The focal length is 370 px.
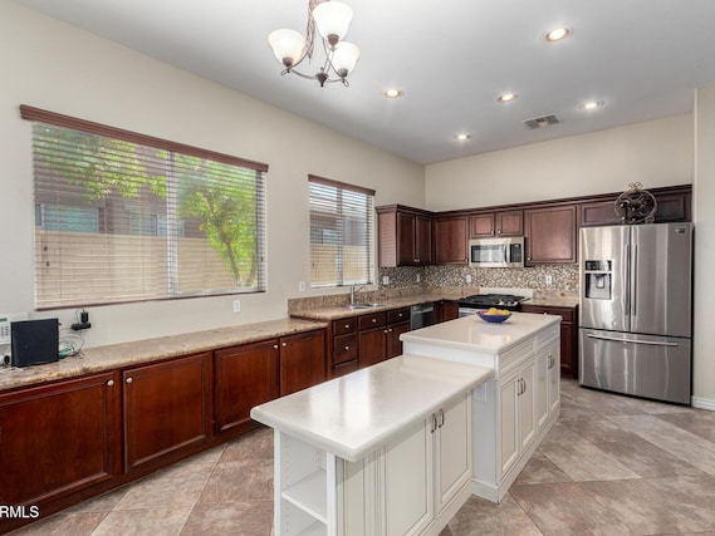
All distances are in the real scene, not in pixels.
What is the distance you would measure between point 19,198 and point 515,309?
16.4 feet

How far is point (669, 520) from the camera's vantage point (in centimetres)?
210

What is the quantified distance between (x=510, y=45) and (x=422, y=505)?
124 inches

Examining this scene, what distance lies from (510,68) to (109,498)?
14.3 ft

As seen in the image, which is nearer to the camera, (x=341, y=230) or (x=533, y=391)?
(x=533, y=391)

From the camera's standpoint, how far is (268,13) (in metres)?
2.42

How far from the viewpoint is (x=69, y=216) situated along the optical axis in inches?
98.8

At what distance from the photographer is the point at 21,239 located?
7.53ft

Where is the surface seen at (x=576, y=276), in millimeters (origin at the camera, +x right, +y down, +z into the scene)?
(2920, 117, 4974)

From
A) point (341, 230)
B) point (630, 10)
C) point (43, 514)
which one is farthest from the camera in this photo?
point (341, 230)

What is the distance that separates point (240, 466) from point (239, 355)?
799 millimetres

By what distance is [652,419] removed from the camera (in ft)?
11.3

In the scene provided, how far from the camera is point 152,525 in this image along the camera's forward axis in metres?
2.05

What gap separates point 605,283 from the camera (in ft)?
13.4

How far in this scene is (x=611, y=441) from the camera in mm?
3014

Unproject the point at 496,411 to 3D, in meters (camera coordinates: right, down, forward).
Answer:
(0.82, 0.84, 2.17)

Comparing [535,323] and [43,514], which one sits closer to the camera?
[43,514]

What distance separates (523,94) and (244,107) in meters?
2.77

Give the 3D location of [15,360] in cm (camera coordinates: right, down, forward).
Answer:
(-196, 53, 208)

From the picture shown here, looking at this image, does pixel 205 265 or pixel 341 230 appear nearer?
pixel 205 265

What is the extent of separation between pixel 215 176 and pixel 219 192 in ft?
0.50

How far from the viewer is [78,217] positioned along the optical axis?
2.54 metres

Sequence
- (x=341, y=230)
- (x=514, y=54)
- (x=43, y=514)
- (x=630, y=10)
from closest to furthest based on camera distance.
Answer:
(x=43, y=514) → (x=630, y=10) → (x=514, y=54) → (x=341, y=230)
